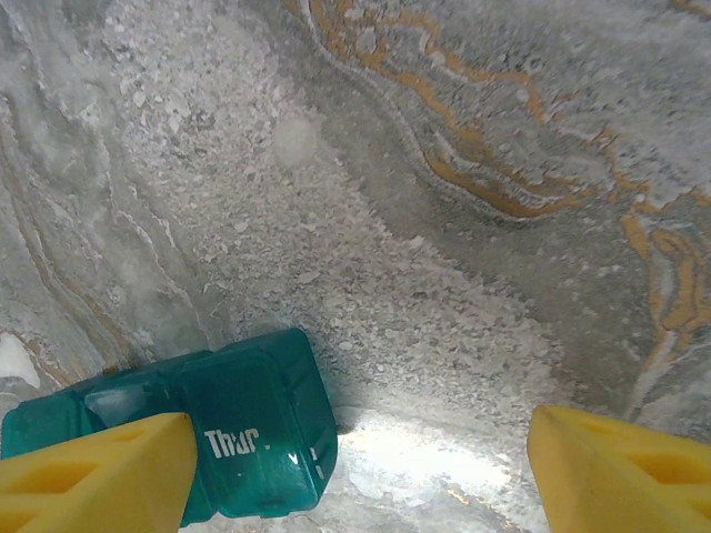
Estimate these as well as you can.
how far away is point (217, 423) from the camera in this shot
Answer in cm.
10.0 centimeters.
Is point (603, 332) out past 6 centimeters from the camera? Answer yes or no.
Yes.
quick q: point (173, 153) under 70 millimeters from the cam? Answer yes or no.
No.
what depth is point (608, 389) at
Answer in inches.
3.9 inches.
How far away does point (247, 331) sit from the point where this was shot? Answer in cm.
12.1 centimeters.
